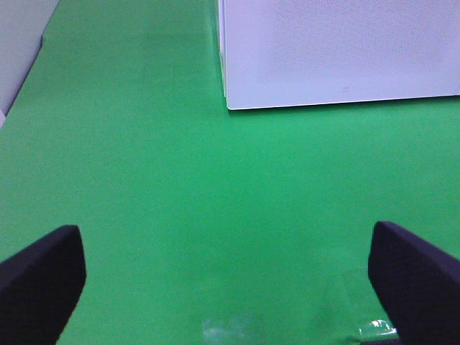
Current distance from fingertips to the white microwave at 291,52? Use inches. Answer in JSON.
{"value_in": 15.2}

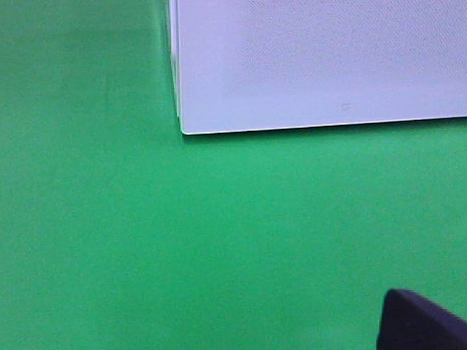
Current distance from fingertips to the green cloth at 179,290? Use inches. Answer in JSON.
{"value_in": 11.5}

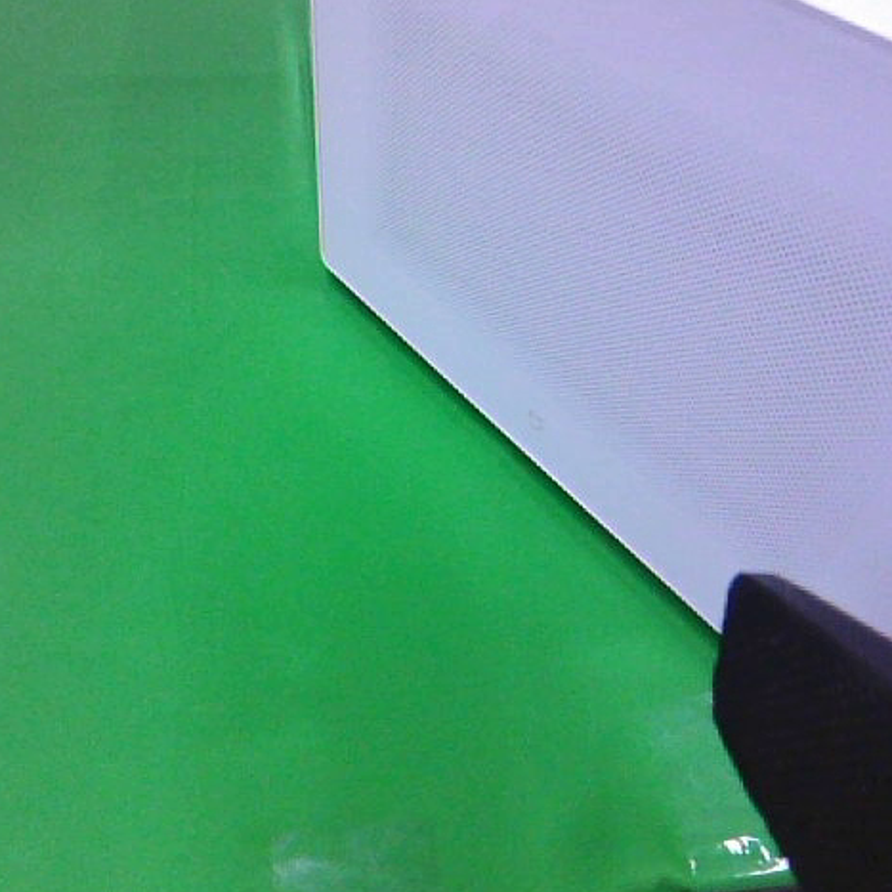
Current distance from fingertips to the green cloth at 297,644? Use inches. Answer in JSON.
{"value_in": 10.9}

